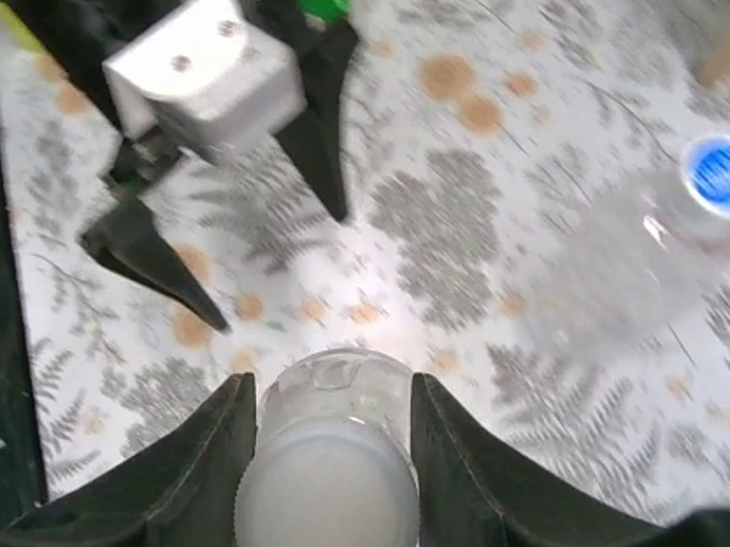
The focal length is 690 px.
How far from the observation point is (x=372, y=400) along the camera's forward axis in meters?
0.142

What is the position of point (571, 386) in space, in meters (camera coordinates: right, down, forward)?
(0.128, 0.071, 0.430)

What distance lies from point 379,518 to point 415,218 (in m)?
0.372

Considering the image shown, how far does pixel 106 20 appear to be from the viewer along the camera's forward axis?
0.276 m

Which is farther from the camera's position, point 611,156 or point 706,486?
point 611,156

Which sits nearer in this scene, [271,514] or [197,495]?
[197,495]

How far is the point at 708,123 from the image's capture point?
19.08 inches

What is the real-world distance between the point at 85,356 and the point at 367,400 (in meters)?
0.371

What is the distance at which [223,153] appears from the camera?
0.750ft

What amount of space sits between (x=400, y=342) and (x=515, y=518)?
0.373 metres

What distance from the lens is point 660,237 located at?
270 mm

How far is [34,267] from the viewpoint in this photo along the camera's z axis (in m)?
0.483

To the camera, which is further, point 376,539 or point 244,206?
point 244,206

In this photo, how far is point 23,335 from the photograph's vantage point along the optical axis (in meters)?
0.471

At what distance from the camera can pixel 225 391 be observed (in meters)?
0.129

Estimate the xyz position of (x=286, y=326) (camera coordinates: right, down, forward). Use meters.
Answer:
(-0.052, 0.036, 0.456)

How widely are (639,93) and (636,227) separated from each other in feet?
0.852

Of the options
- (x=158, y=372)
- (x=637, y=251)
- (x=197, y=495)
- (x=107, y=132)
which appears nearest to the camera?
(x=197, y=495)

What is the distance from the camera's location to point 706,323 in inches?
17.22

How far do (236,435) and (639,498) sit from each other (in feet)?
1.180

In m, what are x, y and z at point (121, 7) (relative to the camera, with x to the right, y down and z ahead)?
(-0.098, -0.107, 0.277)

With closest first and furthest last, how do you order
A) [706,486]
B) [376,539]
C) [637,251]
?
[376,539], [637,251], [706,486]

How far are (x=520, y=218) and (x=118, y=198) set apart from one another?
0.267 meters
